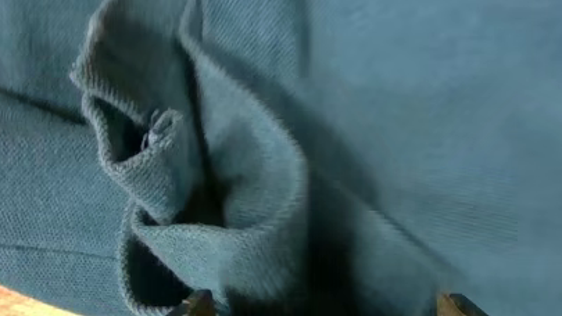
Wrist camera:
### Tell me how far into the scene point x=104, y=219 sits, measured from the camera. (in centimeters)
around 14.5 cm

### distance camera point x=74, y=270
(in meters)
around 0.147 m

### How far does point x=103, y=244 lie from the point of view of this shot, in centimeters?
around 14.5 cm

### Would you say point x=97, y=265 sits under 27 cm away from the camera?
yes

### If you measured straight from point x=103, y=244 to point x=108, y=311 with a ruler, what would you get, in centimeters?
around 2.1 cm

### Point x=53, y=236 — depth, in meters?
around 0.148 m

